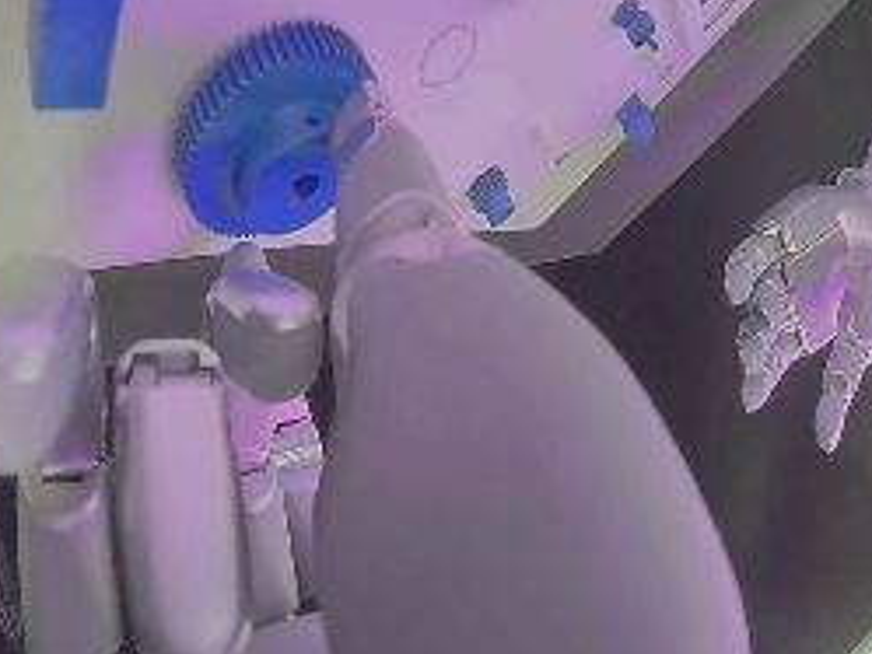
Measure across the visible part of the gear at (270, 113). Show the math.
Actual span ~ 5.4 cm
Edge pixels: (232, 235), (299, 21)
Span in pixels = sqrt((299 - 232)**2 + (235 - 21)**2) = 224 px
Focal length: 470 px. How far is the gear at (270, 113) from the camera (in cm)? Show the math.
Distance = focal length * actual span / span in pixels = 470 * 5.4 / 224 = 11.3 cm
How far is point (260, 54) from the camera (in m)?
0.10
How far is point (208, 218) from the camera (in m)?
0.13
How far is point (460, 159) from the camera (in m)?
0.21
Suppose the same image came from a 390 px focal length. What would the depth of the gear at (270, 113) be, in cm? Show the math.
Distance = focal length * actual span / span in pixels = 390 * 5.4 / 224 = 9.4 cm
